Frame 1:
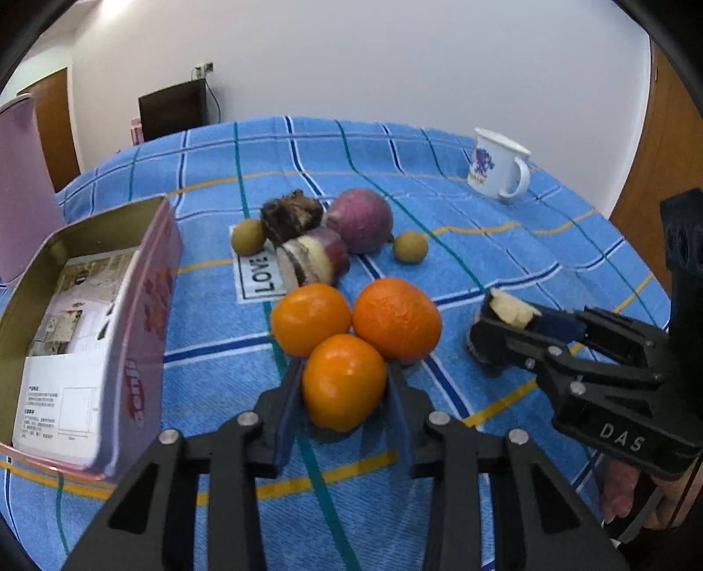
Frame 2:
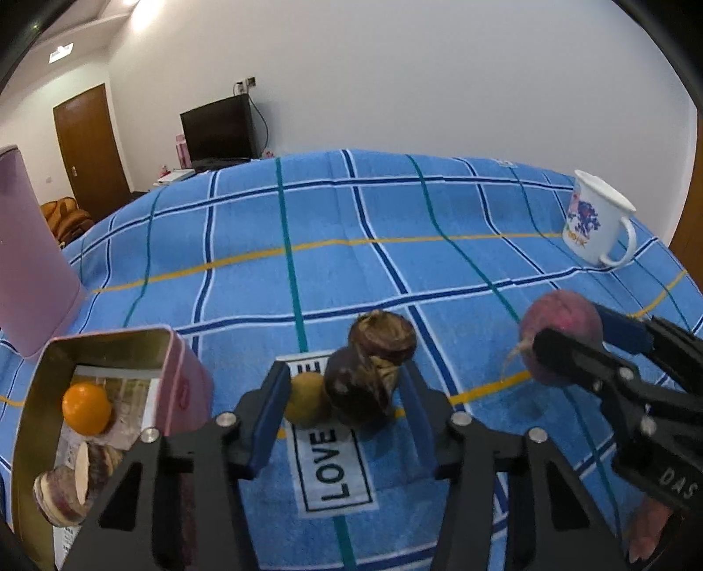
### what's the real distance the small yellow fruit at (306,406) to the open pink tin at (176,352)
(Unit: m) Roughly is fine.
0.07 m

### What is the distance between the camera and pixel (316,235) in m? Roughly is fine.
0.25 m

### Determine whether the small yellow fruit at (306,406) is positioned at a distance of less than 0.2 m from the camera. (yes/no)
yes

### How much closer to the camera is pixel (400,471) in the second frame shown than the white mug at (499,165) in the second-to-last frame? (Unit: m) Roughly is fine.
0.20 m

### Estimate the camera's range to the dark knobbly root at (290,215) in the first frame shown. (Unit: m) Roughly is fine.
0.18 m

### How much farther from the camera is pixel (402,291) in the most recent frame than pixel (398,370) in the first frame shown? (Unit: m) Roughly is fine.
0.09 m

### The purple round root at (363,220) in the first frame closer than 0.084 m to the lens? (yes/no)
no

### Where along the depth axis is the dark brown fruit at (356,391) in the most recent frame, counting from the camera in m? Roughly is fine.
0.10 m

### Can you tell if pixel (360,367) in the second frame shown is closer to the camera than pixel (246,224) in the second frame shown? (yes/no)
yes

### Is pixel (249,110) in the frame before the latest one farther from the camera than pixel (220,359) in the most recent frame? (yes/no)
yes

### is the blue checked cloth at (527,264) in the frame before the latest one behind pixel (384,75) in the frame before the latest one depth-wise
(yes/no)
no

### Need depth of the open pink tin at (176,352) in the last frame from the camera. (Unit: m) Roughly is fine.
0.11 m

